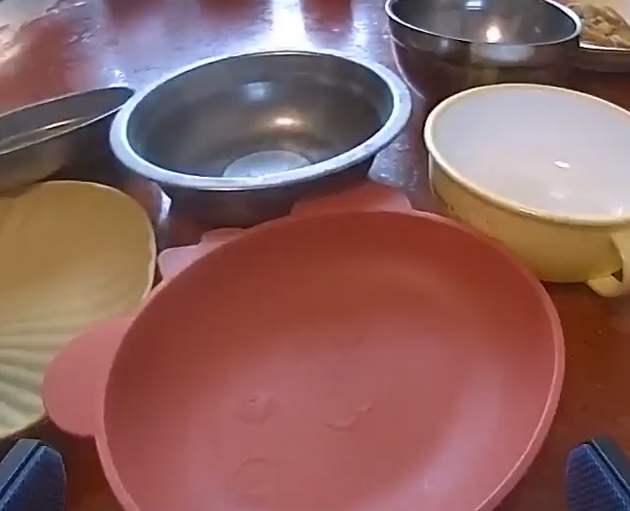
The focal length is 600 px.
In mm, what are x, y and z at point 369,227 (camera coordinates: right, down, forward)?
(21, -11, 233)

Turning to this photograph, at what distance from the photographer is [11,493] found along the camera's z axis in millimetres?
87

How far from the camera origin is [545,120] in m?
0.278

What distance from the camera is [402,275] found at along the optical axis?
0.747 ft

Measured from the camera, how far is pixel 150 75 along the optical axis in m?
0.434

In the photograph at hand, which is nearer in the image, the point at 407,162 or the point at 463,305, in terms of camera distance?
the point at 463,305

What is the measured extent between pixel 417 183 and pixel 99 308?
16.5cm

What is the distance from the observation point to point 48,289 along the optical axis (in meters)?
0.251

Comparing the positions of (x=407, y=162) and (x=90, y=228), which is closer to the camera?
(x=90, y=228)

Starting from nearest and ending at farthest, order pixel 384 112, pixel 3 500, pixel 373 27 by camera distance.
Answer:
pixel 3 500 < pixel 384 112 < pixel 373 27

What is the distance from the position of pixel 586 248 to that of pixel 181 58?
0.359 meters

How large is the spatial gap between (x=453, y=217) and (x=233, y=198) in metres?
0.087

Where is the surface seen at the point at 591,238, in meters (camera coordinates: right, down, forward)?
(0.100, -0.007, 0.202)

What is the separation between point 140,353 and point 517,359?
0.125 m

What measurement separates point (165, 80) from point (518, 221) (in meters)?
0.210

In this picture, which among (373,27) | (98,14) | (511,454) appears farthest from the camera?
(98,14)

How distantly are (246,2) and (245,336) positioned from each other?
0.445 meters

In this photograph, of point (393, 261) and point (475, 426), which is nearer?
point (475, 426)

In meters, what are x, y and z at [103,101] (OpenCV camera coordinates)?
(-0.136, -0.100, 0.362)

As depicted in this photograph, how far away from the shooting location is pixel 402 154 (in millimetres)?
321

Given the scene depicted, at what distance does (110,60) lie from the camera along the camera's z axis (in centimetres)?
46.8

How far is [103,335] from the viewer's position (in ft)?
0.633

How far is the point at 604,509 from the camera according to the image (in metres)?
0.090
